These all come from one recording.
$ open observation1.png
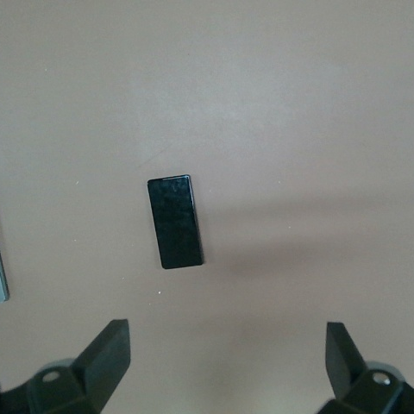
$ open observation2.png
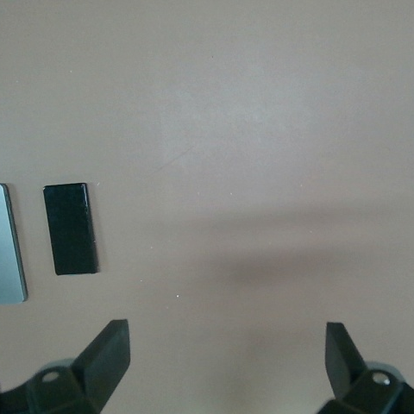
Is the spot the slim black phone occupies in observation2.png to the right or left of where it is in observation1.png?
left
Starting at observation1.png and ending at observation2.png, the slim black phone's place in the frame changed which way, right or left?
left
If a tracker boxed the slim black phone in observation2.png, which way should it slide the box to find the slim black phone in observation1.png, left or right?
right
